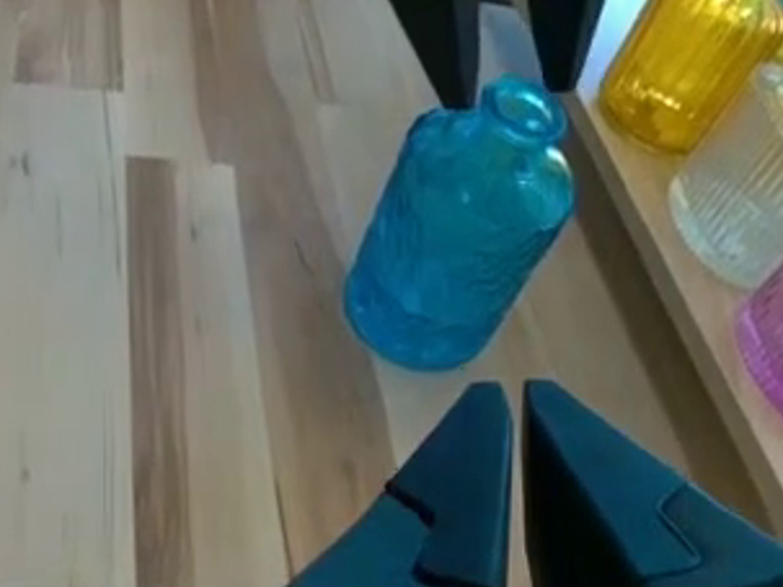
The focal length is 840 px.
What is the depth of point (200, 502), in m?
0.261
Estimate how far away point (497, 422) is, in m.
0.090
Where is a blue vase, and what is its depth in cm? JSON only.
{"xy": [474, 210], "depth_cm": 26.1}
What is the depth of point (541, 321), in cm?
36.4
